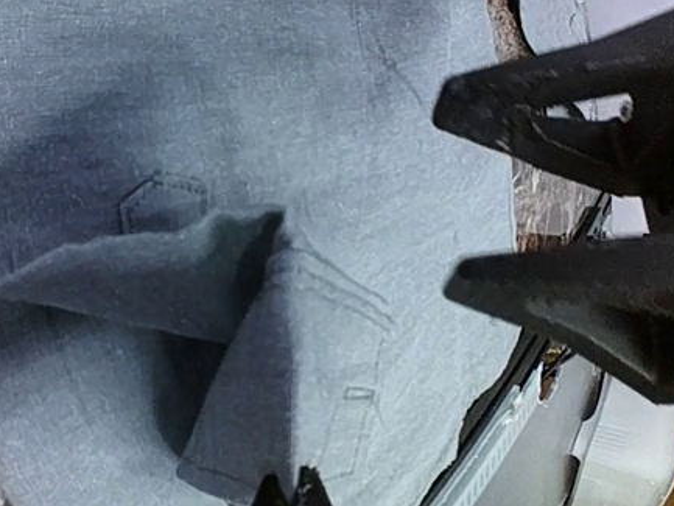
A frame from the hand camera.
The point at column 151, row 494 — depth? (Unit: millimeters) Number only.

150

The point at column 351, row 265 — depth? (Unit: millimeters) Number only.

211

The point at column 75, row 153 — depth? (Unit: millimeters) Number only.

117

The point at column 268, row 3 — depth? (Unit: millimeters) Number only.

160

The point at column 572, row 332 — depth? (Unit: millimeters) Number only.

104

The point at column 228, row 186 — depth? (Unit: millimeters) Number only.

156

